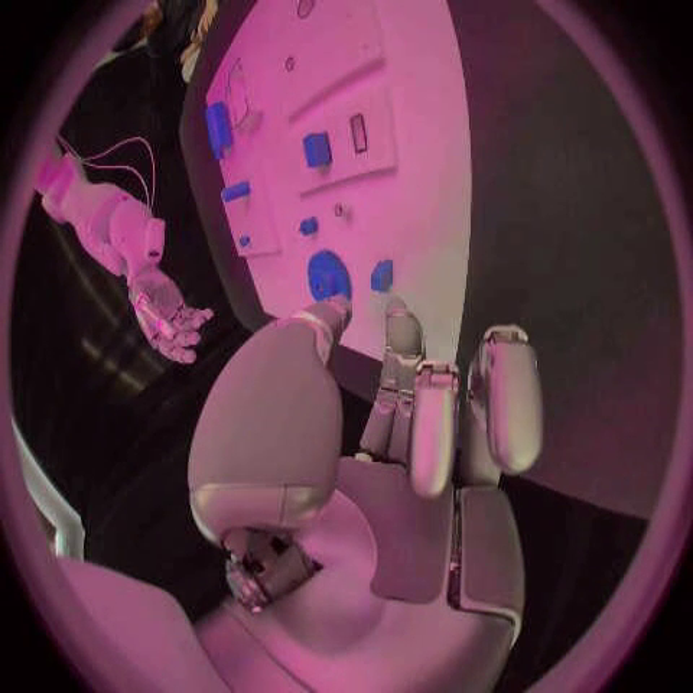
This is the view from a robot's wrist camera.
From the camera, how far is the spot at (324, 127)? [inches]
Looks like 4.8 in.
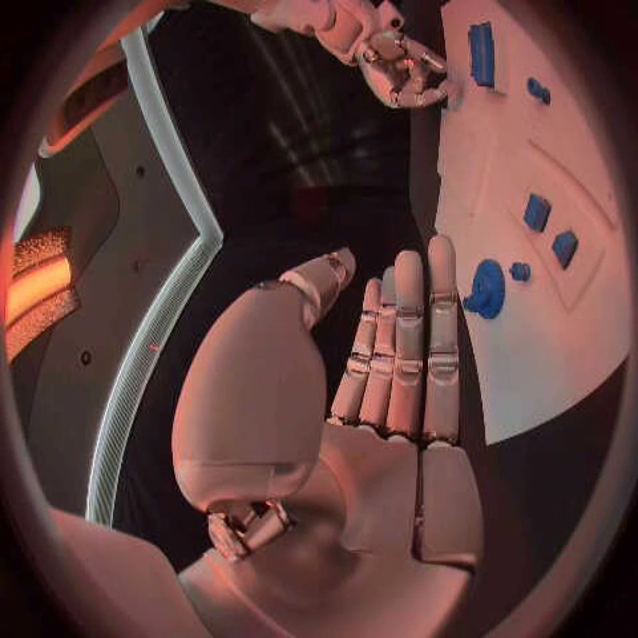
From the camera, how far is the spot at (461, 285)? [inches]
Looks like 9.9 in.
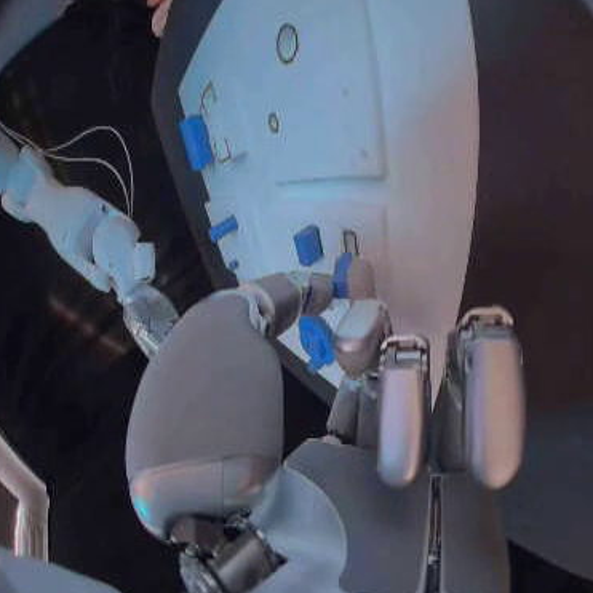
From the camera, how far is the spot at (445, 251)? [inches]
Looks like 3.9 in.
